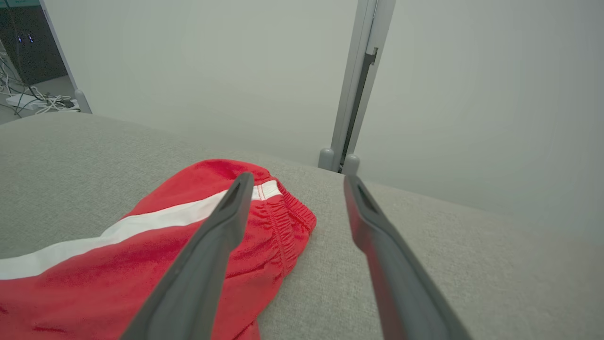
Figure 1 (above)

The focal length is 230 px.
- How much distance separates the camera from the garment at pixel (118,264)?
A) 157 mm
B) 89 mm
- A
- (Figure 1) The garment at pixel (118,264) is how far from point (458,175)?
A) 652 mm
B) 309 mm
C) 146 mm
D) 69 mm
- A
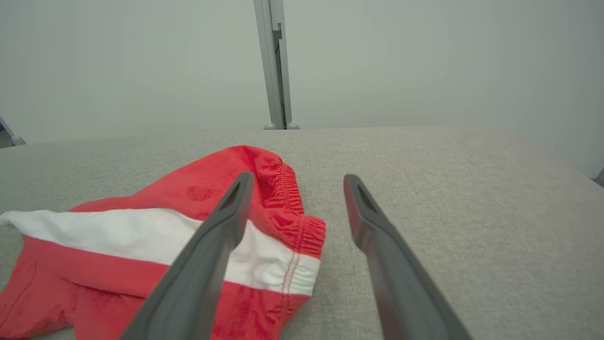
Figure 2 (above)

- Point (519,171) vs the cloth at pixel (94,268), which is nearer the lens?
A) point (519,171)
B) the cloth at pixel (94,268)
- B
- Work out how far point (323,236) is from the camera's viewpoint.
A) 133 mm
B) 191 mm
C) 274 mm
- A
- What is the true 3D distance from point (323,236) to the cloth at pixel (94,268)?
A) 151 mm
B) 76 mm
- A
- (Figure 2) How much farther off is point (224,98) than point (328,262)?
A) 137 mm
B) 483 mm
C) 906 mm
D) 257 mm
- B
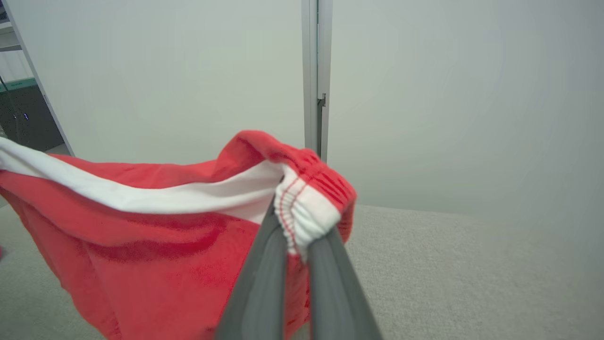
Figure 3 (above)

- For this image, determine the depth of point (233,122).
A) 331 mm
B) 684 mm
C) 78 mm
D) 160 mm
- B
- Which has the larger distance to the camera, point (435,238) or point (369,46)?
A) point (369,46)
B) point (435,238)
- A
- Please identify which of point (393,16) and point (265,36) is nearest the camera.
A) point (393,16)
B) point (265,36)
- A
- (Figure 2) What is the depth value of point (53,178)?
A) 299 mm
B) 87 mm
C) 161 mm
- A
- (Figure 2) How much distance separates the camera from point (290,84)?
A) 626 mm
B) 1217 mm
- A
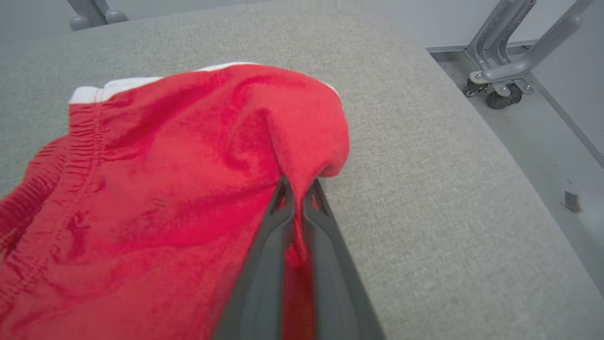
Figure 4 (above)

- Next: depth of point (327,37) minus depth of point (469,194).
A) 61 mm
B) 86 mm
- A
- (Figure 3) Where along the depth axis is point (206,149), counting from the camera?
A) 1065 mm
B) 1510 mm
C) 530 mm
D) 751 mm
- D
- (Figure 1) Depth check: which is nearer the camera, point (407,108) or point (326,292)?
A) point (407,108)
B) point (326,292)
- B
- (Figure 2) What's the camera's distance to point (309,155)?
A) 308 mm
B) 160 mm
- A
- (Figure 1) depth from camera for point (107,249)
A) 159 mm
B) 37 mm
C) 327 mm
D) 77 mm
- A
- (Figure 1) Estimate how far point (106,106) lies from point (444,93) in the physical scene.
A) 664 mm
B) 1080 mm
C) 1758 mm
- B
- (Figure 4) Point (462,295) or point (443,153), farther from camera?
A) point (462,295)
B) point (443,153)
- B
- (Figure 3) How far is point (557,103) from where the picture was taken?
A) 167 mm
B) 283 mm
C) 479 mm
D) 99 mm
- C
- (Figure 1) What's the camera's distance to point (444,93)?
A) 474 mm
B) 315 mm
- A
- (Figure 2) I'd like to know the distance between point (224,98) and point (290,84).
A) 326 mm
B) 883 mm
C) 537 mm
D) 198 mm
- D
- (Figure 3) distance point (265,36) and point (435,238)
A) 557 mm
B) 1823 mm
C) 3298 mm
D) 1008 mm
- A
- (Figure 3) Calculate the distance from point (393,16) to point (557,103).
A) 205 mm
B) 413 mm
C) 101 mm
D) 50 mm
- B
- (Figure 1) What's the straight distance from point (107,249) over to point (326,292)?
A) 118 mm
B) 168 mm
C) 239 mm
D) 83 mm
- B
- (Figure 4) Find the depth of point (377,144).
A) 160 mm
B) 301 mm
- A
